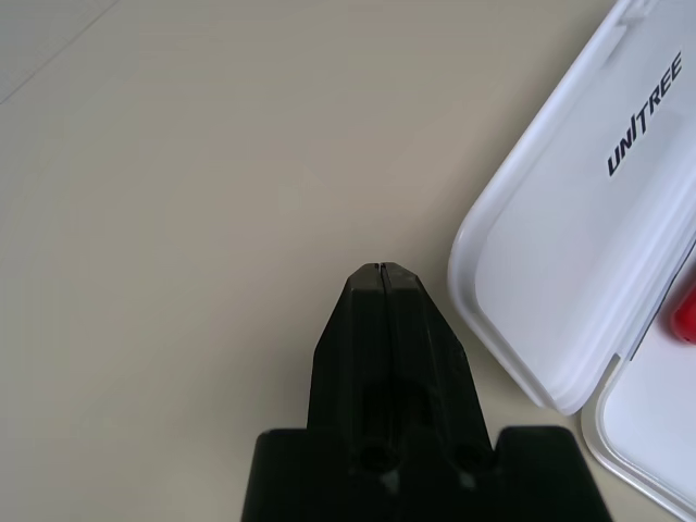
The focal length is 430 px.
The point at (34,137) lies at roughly twenty-six centimetres from the camera.
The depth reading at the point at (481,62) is twenty-two centimetres.
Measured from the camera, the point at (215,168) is twenty-two centimetres away.
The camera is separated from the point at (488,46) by twenty-two centimetres.
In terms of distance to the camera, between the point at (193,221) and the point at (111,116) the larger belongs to the point at (111,116).
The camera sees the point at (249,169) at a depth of twenty-two centimetres.
